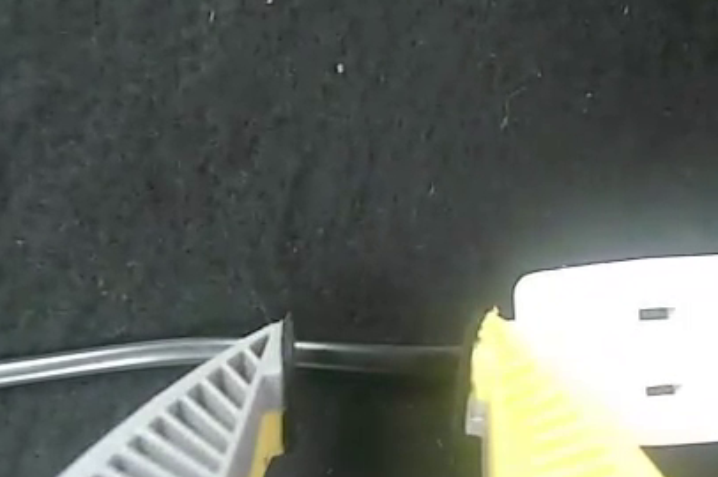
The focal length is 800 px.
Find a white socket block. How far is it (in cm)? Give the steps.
Location: (676, 347)
Opposite edges: (671, 256), (686, 444)
Span in the image = √((686 - 671)² + (444 - 256)²) = 189 px
Physical span ≈ 2.9 cm
Distance from the camera = focal length × physical span / span in the image = 800 × 2.9 / 189 = 12.3 cm
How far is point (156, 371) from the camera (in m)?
0.139
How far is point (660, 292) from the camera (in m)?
0.128
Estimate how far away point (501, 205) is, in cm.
14.7
